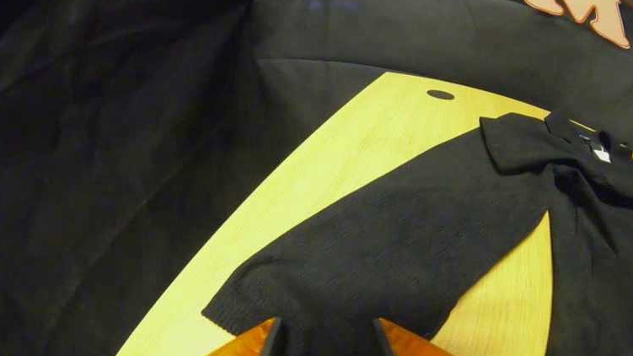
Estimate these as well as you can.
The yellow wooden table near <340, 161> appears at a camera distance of 25.8 centimetres.
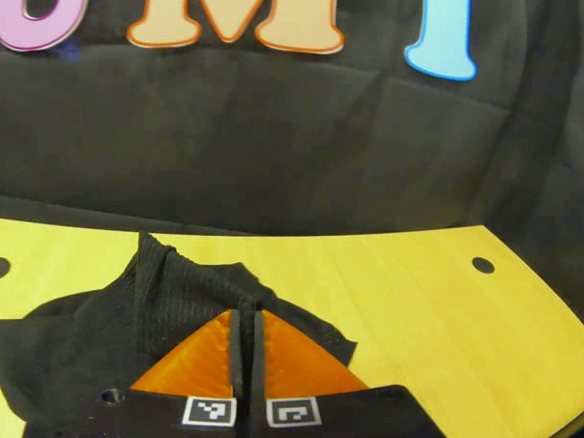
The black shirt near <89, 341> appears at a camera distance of 25.4 centimetres.
